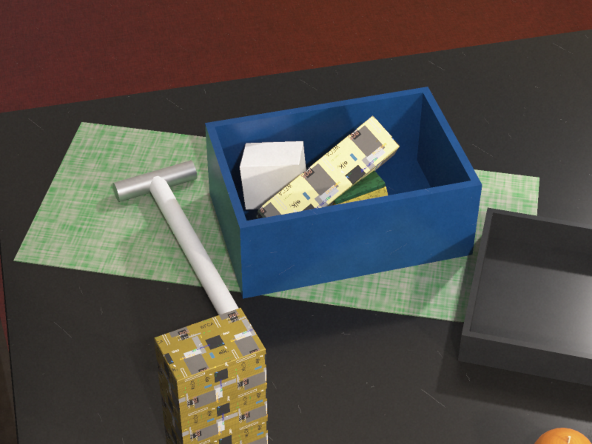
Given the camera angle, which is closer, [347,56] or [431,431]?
[431,431]

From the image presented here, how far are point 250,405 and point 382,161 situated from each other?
1.350 feet

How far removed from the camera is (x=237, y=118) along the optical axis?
5.228 ft

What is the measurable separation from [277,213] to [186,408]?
13.72 inches

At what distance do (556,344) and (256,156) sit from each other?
17.19 inches

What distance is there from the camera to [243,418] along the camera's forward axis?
4.236 feet

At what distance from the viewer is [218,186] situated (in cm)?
156.5

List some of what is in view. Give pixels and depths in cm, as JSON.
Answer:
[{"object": "box", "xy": [334, 171], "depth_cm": 153.3}]

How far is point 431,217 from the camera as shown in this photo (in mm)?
1519

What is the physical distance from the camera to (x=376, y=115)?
1640mm

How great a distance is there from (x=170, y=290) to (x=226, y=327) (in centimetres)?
30.2

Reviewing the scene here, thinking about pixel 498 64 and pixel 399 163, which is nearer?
pixel 399 163

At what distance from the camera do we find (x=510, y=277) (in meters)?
1.553

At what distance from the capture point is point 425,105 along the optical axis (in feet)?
5.361

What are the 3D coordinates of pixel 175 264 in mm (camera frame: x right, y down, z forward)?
(-152, 54, 1572)

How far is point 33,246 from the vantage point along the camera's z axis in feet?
5.233

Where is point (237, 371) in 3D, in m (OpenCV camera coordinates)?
(-0.058, 0.149, 1.236)

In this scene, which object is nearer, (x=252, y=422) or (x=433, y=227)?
(x=252, y=422)
